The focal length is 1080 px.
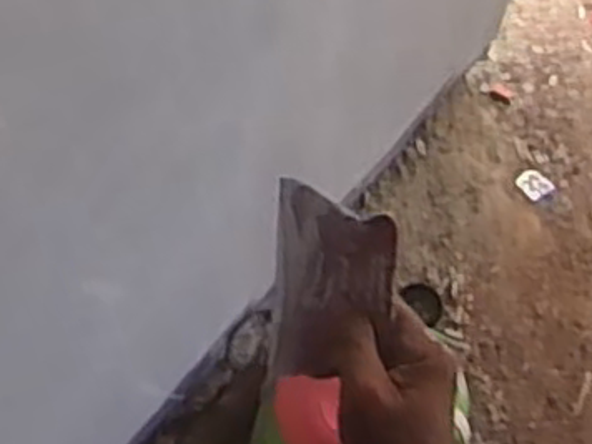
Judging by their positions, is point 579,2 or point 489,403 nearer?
point 489,403

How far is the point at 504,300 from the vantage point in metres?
1.686

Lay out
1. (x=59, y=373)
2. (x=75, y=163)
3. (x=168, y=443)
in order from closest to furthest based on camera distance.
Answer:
(x=75, y=163) → (x=59, y=373) → (x=168, y=443)

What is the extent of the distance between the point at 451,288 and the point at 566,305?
17.6 centimetres

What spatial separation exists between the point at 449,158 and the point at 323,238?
1.109 meters

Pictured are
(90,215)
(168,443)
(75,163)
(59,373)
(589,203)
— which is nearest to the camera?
(75,163)

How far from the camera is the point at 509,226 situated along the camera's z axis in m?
1.706

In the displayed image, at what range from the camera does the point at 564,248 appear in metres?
1.706

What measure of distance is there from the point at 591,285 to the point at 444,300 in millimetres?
227

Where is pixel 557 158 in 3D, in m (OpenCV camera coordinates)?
(0.416, -0.101, 1.742)

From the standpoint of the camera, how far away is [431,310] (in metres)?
1.653

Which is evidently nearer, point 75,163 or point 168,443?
point 75,163

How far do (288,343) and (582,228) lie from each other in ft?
3.775

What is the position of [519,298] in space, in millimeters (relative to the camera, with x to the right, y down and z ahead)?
(345, 118, 1688)

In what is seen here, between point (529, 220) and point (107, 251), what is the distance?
0.952 meters

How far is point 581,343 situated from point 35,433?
3.000 feet

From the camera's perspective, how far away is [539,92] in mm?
1769

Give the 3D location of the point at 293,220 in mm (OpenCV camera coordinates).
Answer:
(-2, -1, 650)

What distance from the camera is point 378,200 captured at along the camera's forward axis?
1674 millimetres

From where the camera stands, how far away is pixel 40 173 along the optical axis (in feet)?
2.362

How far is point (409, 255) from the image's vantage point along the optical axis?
169.4 cm

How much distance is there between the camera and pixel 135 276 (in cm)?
100.0

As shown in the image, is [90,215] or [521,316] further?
[521,316]
